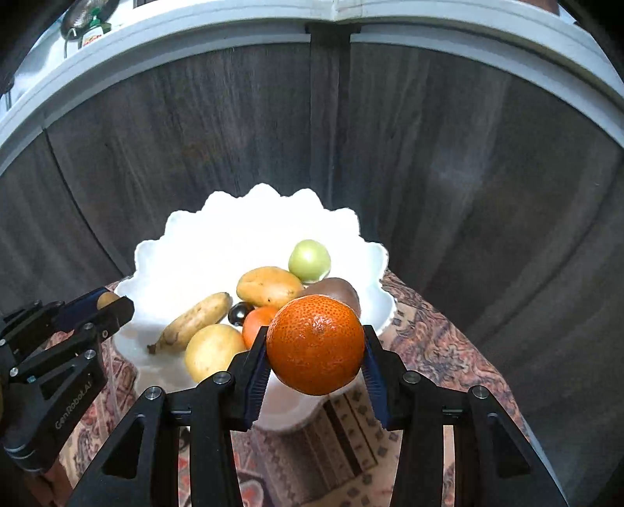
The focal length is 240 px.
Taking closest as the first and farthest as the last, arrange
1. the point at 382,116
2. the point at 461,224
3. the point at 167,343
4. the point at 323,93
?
the point at 167,343, the point at 461,224, the point at 382,116, the point at 323,93

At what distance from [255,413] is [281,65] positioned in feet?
1.252

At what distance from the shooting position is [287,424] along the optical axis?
0.141 metres

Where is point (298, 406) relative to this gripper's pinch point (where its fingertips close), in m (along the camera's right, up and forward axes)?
(-0.014, -0.066, 0.029)

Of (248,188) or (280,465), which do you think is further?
(248,188)

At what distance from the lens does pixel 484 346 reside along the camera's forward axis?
24.6 centimetres

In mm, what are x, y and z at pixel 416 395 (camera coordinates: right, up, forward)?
(31, -39, 63)

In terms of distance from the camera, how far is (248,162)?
0.344 meters

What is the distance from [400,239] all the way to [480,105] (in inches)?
8.68

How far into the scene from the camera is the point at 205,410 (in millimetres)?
56

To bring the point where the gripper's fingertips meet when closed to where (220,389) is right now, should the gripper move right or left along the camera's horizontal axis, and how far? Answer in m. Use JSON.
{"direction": "left", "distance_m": 0.031}

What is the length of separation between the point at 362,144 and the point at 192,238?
27.4cm

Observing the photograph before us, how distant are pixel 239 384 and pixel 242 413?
0.013 metres

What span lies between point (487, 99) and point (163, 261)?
384 mm

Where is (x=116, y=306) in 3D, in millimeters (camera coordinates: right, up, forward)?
(-134, -26, 121)

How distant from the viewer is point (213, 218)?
0.948 feet

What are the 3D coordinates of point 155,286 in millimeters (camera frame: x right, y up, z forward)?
(-186, -21, 235)

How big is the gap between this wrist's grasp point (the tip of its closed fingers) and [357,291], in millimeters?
117

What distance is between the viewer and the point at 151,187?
0.925 ft

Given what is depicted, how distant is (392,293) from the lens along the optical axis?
0.896 ft

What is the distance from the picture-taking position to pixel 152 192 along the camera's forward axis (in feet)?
0.947

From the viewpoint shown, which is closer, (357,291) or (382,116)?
(357,291)

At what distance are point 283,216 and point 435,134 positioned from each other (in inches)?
8.11

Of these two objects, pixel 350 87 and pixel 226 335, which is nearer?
pixel 226 335

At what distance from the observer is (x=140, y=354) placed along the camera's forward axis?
0.582 ft

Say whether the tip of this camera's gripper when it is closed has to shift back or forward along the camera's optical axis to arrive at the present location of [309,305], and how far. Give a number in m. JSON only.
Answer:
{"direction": "back", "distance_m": 0.030}

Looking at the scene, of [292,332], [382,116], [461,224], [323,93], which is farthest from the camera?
[323,93]
